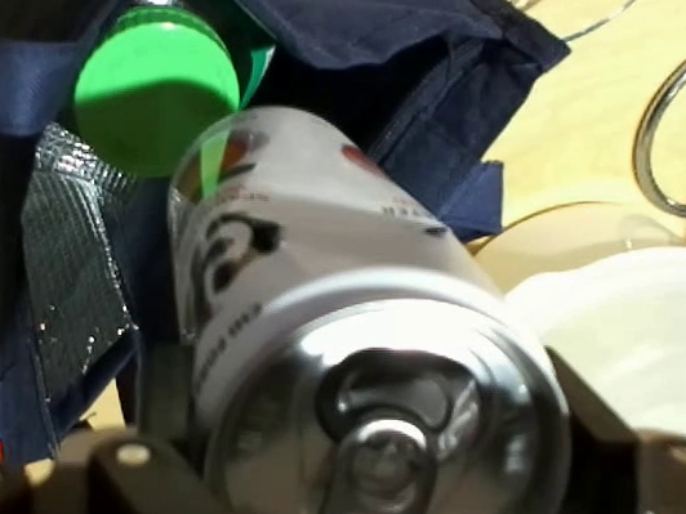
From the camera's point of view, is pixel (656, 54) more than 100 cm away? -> No
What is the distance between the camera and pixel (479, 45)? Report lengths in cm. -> 32.2 cm
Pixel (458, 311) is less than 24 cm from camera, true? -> Yes
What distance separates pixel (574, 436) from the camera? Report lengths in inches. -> 5.8 in
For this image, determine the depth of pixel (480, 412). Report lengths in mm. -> 151 mm
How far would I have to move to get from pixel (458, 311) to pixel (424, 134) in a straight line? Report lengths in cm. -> 19.4 cm
